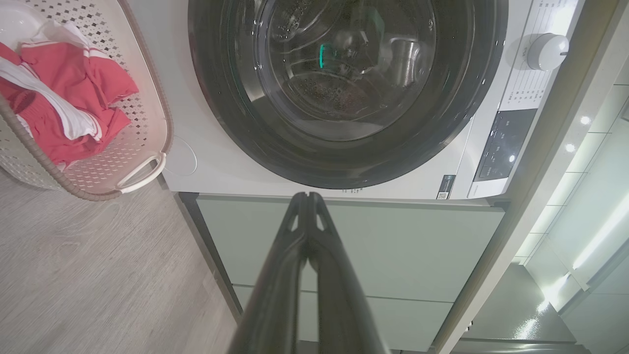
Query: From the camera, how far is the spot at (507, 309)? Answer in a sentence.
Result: From the lens, the spot at (507, 309) is about 103.1 cm away.
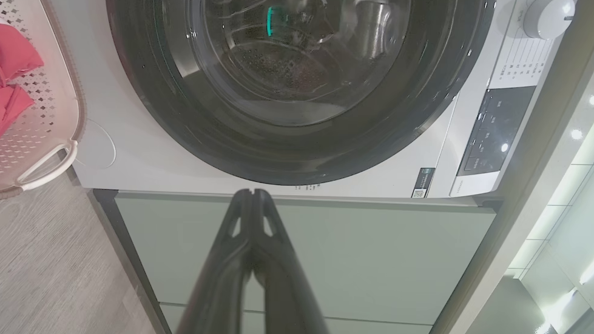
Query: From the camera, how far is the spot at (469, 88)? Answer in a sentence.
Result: From the lens, the spot at (469, 88) is about 49.5 cm away.
